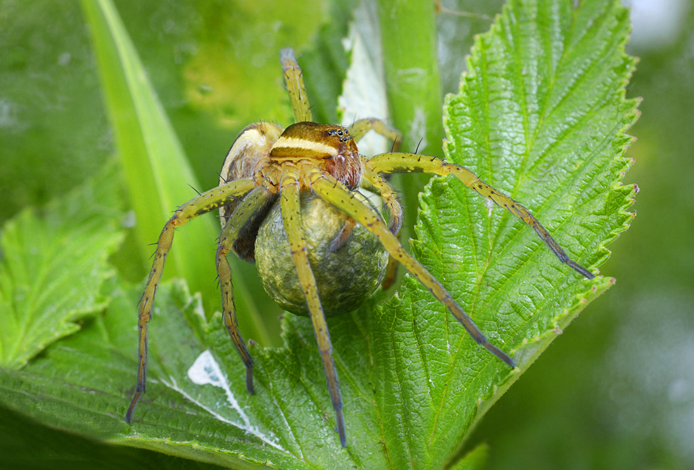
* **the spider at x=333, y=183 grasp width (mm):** 35
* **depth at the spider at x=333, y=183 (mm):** 47
